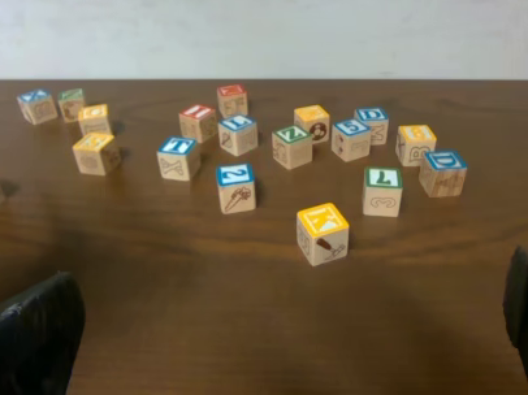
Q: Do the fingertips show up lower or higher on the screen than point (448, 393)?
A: The fingertips are higher in the image.
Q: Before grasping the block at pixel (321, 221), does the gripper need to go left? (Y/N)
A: N.
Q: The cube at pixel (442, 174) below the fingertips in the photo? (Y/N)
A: N.
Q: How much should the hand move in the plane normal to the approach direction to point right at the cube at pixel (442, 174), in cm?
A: The sideways and vertical offset from the gripper's axis to the cube at pixel (442, 174) is 13 centimeters to the right and 9 centimeters down.
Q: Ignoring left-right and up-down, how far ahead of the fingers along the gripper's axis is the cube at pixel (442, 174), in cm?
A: The cube at pixel (442, 174) is 26 centimeters ahead.
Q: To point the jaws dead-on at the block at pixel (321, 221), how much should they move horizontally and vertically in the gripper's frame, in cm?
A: It's 2 centimeters to the right and 10 centimeters down.
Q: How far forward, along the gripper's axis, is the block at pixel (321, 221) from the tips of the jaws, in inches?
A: Estimated 8 inches.
